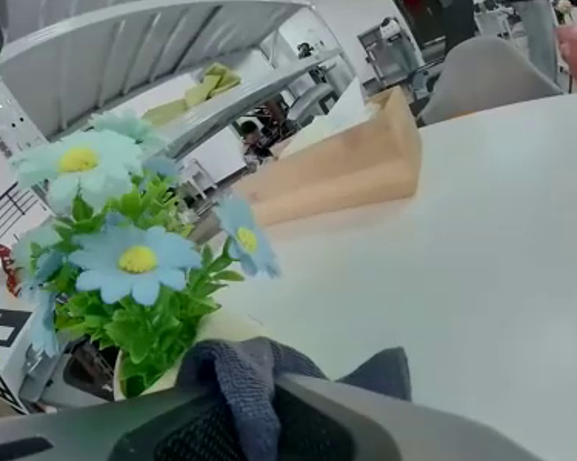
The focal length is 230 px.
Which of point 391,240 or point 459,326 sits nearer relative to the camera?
point 459,326

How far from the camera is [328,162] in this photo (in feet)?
0.79

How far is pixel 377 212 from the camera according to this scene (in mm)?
231

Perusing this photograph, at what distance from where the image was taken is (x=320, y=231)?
0.27 meters

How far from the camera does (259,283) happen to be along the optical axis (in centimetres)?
25.3

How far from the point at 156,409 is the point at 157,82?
151.4cm

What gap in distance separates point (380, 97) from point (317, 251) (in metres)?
0.20

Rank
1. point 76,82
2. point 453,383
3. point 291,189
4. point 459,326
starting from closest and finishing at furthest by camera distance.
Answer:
1. point 453,383
2. point 459,326
3. point 291,189
4. point 76,82

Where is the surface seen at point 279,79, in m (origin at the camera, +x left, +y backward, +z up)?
(0.025, -0.868, 0.608)

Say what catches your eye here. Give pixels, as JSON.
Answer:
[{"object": "cloth", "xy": [256, 438]}]

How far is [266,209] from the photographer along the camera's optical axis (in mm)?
341

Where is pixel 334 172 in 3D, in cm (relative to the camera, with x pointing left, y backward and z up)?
(-4.9, -24.6, 6.1)

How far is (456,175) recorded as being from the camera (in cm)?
20.7

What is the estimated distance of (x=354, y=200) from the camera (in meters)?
0.26

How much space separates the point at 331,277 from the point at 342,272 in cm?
1.0

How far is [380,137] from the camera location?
0.20 m

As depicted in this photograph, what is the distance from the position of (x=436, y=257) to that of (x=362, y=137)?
0.12m

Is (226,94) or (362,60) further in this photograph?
(362,60)
